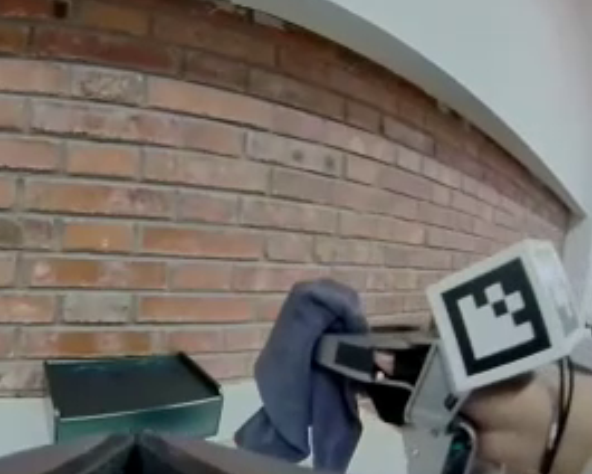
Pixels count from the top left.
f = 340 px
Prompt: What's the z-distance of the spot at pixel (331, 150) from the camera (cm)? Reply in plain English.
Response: The range from the camera to the spot at pixel (331, 150) is 73.3 cm.

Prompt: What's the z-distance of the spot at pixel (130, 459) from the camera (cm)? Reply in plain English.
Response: The range from the camera to the spot at pixel (130, 459) is 8.2 cm.

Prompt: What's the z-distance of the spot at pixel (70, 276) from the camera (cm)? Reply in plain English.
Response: The range from the camera to the spot at pixel (70, 276) is 41.7 cm.

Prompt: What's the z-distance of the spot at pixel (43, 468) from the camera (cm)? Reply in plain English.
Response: The range from the camera to the spot at pixel (43, 468) is 5.7 cm.

